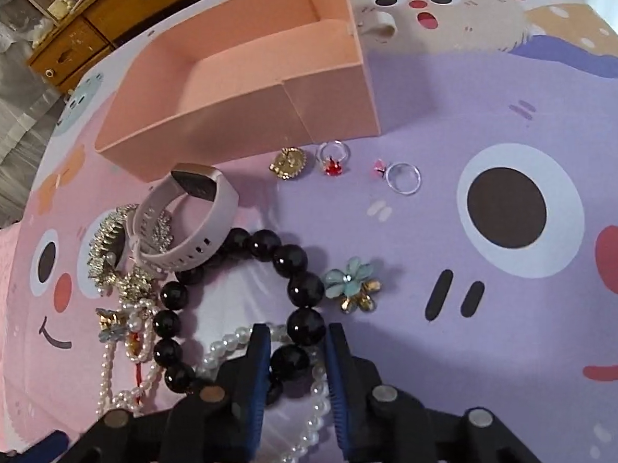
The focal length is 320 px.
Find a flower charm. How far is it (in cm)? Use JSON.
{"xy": [353, 290], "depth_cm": 12.7}
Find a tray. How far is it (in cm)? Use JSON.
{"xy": [243, 63], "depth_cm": 21.4}
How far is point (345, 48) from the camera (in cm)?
18.2
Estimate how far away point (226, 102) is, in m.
0.137
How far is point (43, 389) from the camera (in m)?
0.196
